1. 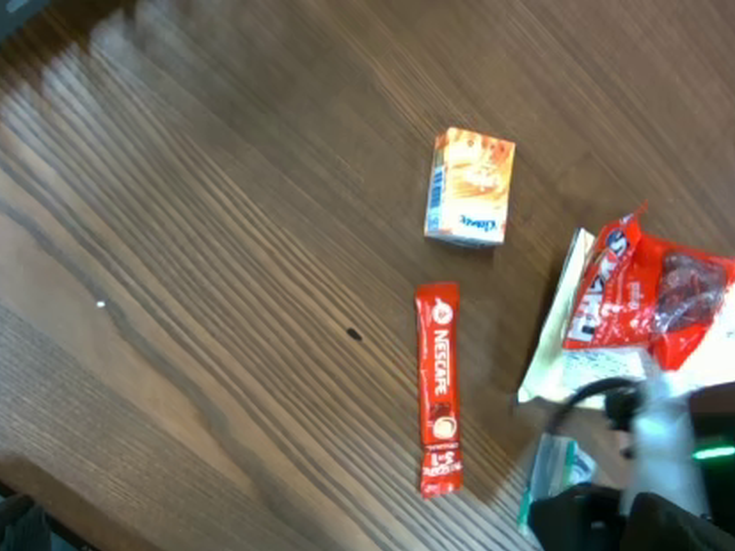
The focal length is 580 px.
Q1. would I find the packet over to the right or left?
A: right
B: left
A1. A

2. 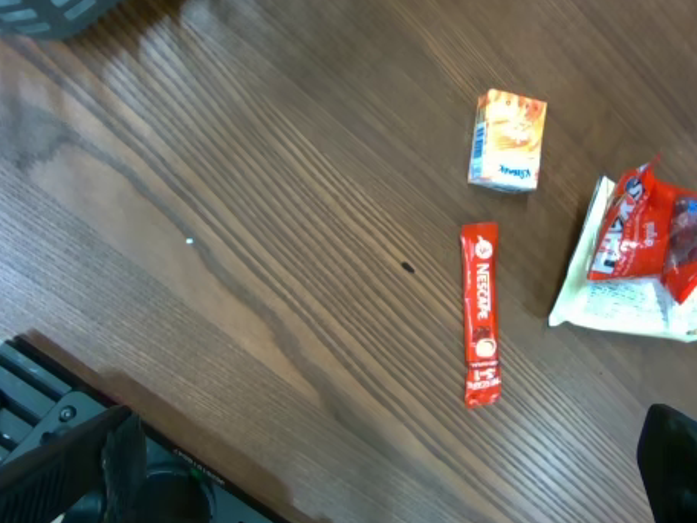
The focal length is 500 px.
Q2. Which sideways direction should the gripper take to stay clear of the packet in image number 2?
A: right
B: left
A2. B

